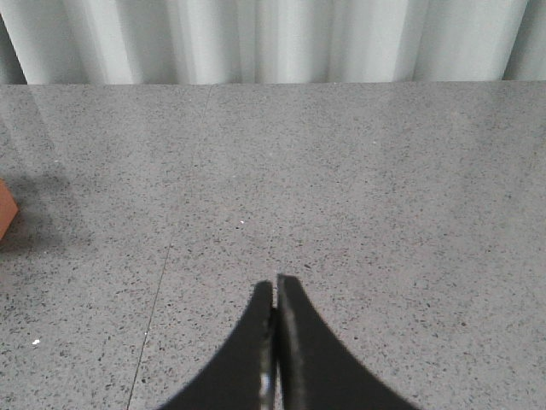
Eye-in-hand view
From where the picture was taken, the spot at pixel x=302, y=291 is about 4.2 inches away.
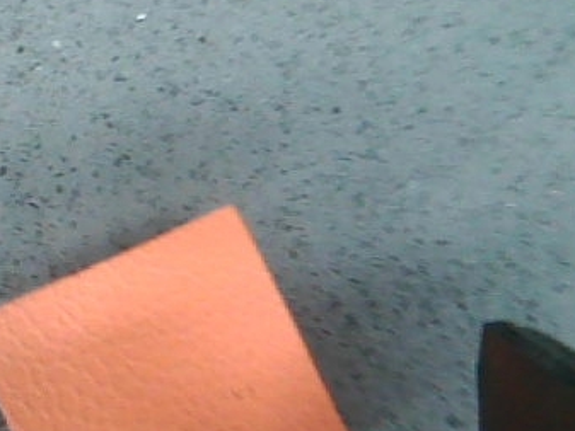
From where the picture was taken, the spot at pixel x=420, y=355 is about 9.3 inches away.
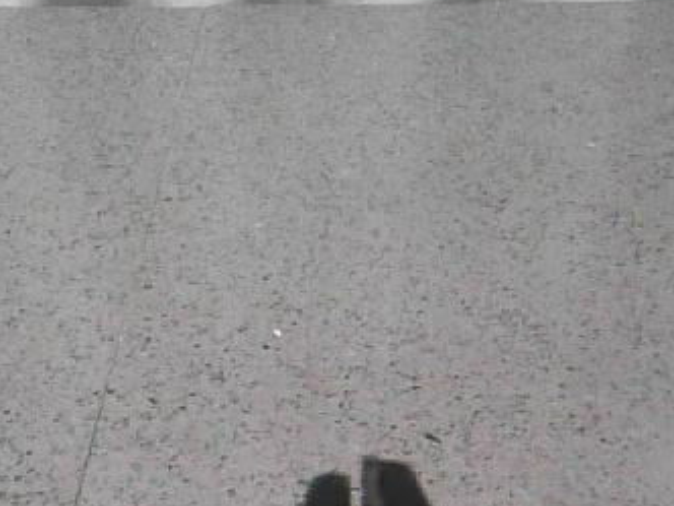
From where the picture was taken, the spot at pixel x=342, y=246 is about 17.6 inches away.
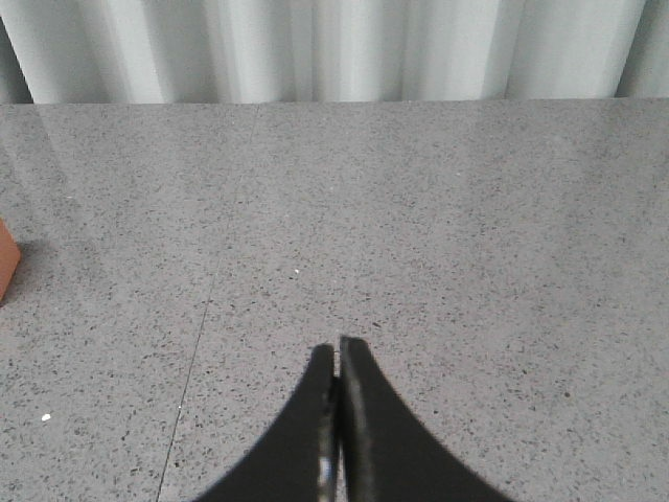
From where the picture was taken, the spot at pixel x=435, y=52 is about 25.0 inches away.
